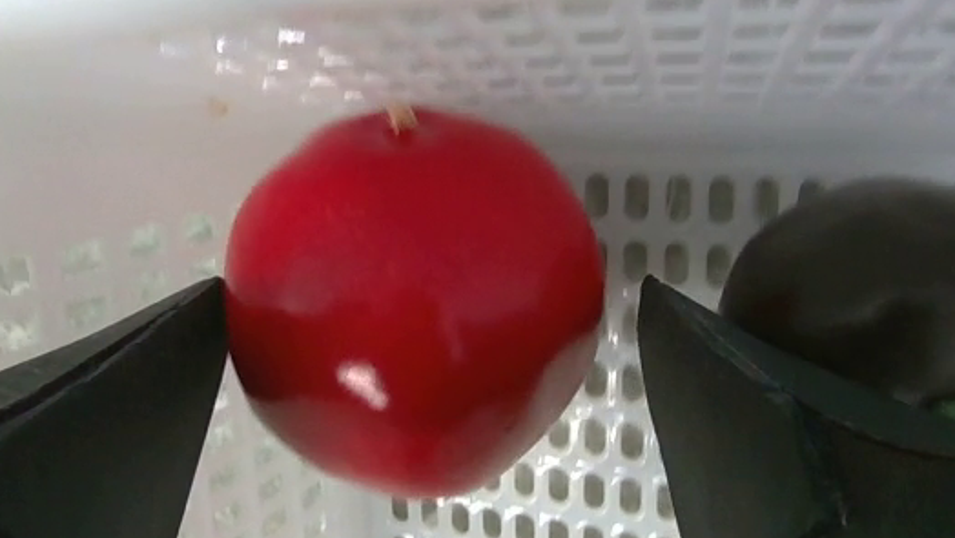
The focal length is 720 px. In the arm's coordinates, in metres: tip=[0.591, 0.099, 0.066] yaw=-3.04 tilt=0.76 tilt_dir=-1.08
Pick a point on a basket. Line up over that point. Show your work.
Basket: pixel (77, 15)
Where the gripper would land: (429, 300)
Error right in the picture ≈ -0.025 m
Error up in the picture ≈ 0.054 m
Picture right, in the arm's axes = (cos(yaw), sin(yaw)) = (cos(-3.04), sin(-3.04)) = (-0.995, -0.101)
Picture up, in the arm's axes = (-sin(yaw), cos(yaw)) = (0.101, -0.995)
Move = error right × picture right + error up × picture up = -0.025 × (-0.995, -0.101) + 0.054 × (0.101, -0.995) = (0.030, -0.051) m
New position = tip + move = (0.591, 0.099) + (0.030, -0.051) = (0.621, 0.048) m
Length of the move = √(0.030² + (-0.051)²) = 0.059 m
Lined up already (within 0.02 m)? 0.059 ≥ 0.02, so no
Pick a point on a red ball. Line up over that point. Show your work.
Red ball: pixel (405, 261)
Where the gripper would land: (429, 300)
Error right in the picture ≈ 0.008 m, after correcting for the viewing angle (in raw pixels, the point is left of the landing spot)
Error up in the picture ≈ 0.016 m
Picture right, in the arm's axes = (cos(yaw), sin(yaw)) = (cos(-3.04), sin(-3.04)) = (-0.995, -0.101)
Picture up, in the arm's axes = (-sin(yaw), cos(yaw)) = (0.101, -0.995)
Move = error right × picture right + error up × picture up = 0.008 × (-0.995, -0.101) + 0.016 × (0.101, -0.995) = (-0.006, -0.017) m
New position = tip + move = (0.591, 0.099) + (-0.006, -0.017) = (0.585, 0.082) m
Length of the move = √((-0.006)² + (-0.017)²) = 0.018 m
Lined up already (within 0.02 m)? 0.018 < 0.02, so yes
